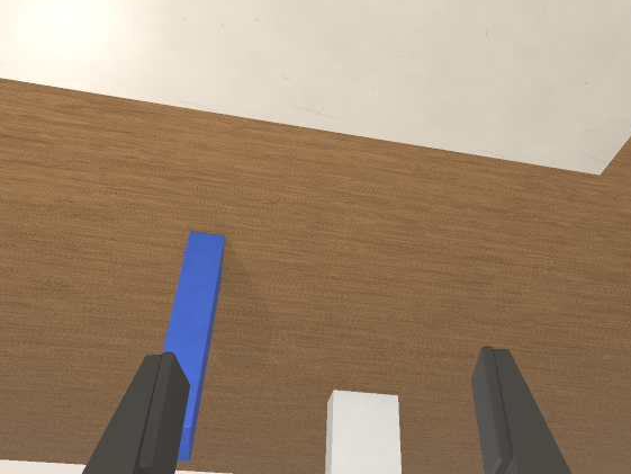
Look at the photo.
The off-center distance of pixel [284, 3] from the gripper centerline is 4.0 centimeters to the left.
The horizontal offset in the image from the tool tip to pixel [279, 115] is 5.3 centimeters to the left.
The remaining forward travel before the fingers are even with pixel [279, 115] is 31.3 centimeters.
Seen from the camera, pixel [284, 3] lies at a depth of 40.4 centimeters.
